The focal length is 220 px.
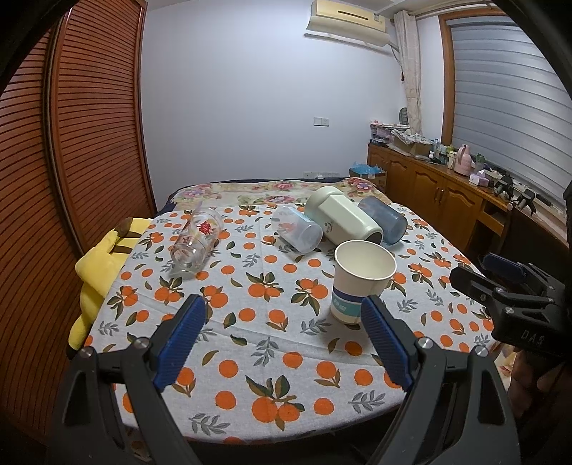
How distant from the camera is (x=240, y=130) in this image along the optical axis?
1960mm

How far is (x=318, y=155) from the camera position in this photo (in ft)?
7.36

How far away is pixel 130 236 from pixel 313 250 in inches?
21.49

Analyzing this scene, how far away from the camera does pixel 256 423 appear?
5.64 inches

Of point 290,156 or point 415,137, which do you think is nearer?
point 415,137

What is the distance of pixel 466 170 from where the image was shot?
118.2 centimetres

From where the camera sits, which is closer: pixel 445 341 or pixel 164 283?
pixel 445 341

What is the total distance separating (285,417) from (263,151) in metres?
2.24

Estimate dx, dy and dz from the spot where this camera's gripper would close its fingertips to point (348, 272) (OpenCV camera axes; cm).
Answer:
(6.2, -0.1, 7.2)

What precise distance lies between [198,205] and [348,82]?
199.3cm

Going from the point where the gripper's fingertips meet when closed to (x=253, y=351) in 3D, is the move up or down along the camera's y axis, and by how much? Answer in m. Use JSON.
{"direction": "down", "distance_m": 0.088}

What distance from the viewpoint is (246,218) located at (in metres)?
0.47

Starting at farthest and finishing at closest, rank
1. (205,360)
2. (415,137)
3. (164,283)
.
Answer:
(415,137) → (164,283) → (205,360)

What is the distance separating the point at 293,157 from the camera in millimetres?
2217

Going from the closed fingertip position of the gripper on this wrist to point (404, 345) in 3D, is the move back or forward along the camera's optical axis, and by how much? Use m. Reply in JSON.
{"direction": "back", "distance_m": 0.065}

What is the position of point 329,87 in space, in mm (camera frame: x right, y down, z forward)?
(466, -1546, 1849)

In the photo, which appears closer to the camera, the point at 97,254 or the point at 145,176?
the point at 97,254

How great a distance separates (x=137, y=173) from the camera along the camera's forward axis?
1003 mm

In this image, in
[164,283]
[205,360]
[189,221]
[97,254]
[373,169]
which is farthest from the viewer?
[373,169]

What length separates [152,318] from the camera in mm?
234

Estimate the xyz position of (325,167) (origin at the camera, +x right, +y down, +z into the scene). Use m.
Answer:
(0.463, -0.785, 2.330)

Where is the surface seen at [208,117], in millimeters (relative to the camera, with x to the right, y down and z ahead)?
(-741, -1177, 1821)

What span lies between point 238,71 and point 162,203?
1.62 meters

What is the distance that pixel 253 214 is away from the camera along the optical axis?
0.49 meters

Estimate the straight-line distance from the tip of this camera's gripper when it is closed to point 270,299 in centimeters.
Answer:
15.6

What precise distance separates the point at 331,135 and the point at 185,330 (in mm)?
2422

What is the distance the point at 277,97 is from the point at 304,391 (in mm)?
2262
